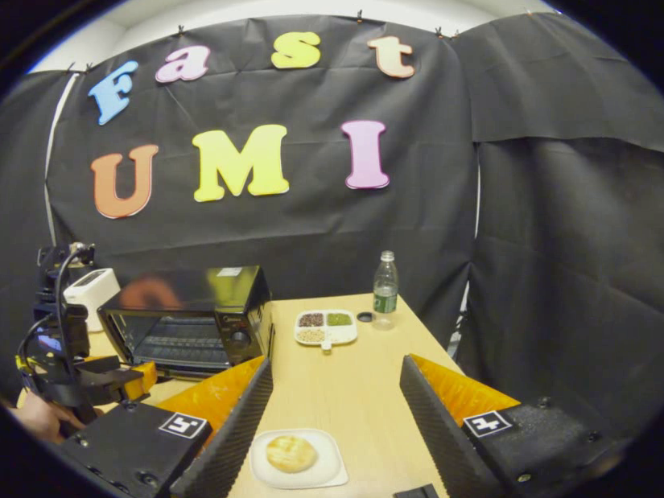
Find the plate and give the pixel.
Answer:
(332,469)

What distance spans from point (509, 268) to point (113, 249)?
1.48 metres

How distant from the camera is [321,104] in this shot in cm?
83.2

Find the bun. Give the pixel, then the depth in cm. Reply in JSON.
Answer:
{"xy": [291, 453], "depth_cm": 25.0}

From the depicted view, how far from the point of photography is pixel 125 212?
2.355 feet

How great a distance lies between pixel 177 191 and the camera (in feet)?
2.61

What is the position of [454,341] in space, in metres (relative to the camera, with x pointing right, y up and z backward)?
(0.618, -0.521, -1.112)

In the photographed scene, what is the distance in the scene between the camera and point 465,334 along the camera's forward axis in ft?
3.39

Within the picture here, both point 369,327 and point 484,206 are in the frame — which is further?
point 484,206

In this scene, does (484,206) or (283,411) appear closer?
(283,411)

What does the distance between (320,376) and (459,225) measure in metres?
0.84

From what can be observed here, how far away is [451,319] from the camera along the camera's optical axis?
1.06 meters

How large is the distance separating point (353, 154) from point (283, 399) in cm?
88.1

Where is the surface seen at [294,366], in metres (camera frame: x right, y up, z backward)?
(-0.079, -0.275, -0.478)

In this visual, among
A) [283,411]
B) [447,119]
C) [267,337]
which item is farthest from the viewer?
[447,119]

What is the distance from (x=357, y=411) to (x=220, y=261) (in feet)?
2.45

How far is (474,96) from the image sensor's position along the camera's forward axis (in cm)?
79.5

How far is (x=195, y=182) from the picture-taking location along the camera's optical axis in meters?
0.82

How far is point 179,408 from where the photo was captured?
0.239ft
